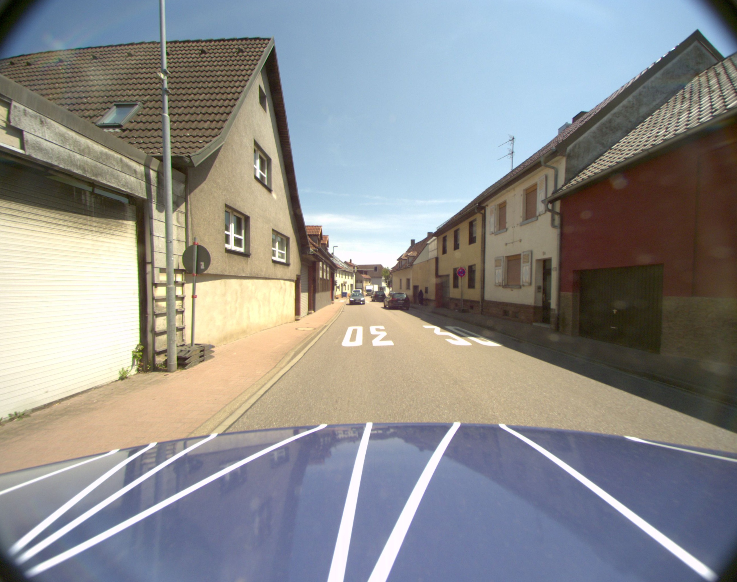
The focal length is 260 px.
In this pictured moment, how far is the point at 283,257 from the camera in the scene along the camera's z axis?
11.4m

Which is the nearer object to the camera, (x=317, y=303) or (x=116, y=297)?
(x=116, y=297)

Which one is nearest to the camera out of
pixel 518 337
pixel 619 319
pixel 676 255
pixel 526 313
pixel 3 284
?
pixel 3 284

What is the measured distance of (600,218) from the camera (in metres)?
7.39

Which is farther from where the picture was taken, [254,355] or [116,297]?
[254,355]

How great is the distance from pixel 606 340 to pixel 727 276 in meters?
3.07

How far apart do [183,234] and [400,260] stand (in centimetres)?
3347

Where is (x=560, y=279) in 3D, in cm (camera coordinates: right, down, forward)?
(650, -50, 885)

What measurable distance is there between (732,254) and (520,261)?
6.78 m

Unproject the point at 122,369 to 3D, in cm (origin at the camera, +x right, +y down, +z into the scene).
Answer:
(-411, 126, 430)

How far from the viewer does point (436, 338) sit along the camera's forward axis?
8952mm

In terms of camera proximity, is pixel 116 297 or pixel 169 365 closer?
pixel 116 297

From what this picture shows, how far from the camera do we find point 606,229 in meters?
7.23

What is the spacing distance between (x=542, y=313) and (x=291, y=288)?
34.8 feet

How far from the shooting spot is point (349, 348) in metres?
7.57

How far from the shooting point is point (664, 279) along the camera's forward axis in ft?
19.2

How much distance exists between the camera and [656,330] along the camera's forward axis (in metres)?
6.25

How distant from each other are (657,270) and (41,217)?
36.9 ft

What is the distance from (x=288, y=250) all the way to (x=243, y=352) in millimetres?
5873

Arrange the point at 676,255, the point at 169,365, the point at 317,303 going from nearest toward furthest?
the point at 169,365 < the point at 676,255 < the point at 317,303

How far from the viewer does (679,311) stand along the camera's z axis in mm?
5621

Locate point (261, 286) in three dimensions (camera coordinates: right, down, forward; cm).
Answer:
(-372, -27, 891)

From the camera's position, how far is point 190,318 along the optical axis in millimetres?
5618
